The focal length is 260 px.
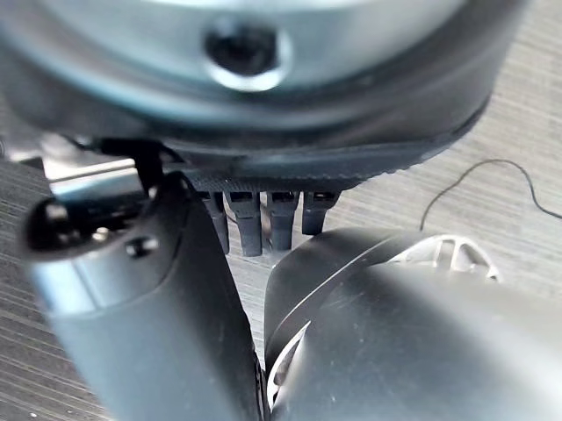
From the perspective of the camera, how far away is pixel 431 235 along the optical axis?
108 mm

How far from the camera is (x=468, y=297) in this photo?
65 mm

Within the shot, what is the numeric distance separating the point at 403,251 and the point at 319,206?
56 millimetres

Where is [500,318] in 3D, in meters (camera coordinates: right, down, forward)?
(0.045, 0.020, 0.054)

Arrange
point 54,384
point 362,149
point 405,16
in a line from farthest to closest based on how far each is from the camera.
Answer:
point 54,384 → point 362,149 → point 405,16

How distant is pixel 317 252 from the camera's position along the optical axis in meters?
0.149

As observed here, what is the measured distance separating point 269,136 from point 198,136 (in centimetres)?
1.5

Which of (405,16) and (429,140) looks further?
(429,140)

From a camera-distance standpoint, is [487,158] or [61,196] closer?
[61,196]

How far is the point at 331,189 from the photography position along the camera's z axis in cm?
9.9

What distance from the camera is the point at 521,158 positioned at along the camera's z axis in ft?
2.229

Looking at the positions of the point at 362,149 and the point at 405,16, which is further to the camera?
the point at 362,149

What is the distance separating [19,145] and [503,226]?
87.5cm

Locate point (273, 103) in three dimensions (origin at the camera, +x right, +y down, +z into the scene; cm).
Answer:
(-0.1, -2.2, 5.0)

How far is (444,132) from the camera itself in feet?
0.212

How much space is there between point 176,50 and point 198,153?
0.022 m

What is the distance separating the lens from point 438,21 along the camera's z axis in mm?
44

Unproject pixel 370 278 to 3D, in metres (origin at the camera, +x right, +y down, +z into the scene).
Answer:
(0.030, 0.020, 0.088)

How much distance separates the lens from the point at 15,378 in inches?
23.16

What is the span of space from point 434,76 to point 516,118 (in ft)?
2.945

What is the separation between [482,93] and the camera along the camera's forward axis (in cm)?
6.2

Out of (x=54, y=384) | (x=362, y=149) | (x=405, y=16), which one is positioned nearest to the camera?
(x=405, y=16)
